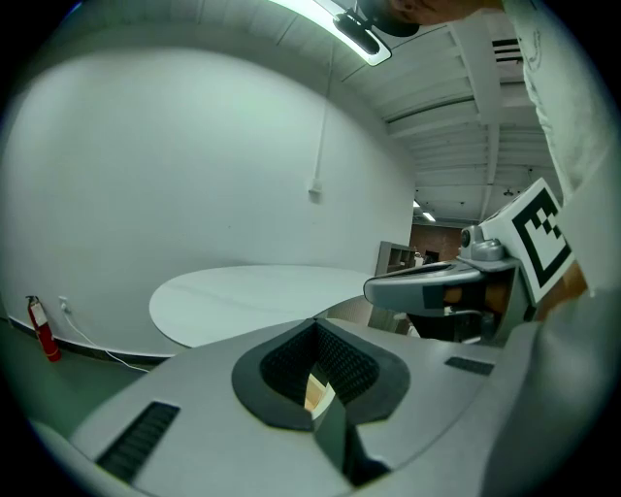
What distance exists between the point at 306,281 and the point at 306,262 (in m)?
0.337

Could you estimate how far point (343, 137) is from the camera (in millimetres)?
1067

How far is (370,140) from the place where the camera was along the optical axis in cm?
125.0

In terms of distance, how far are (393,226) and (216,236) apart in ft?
5.999

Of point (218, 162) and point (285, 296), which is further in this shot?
point (218, 162)

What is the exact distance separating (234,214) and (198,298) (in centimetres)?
51.5

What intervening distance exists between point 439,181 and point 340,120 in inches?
107.31

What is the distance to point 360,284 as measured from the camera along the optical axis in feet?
2.570

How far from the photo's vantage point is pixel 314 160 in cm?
96.2

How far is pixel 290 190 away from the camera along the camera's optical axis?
2.975 feet

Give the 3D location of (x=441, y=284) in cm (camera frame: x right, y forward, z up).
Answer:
(9.3, 8.3, -2.7)

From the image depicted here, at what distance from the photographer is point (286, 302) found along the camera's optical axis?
0.476 m

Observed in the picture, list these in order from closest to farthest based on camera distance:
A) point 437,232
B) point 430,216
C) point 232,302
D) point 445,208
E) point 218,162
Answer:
point 232,302, point 218,162, point 445,208, point 430,216, point 437,232

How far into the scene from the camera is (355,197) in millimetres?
1234

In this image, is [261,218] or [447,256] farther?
[447,256]

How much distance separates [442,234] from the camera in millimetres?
4492

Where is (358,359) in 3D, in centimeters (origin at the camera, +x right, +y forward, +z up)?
(2.4, 6.1, -5.6)

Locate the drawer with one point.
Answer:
(317,392)
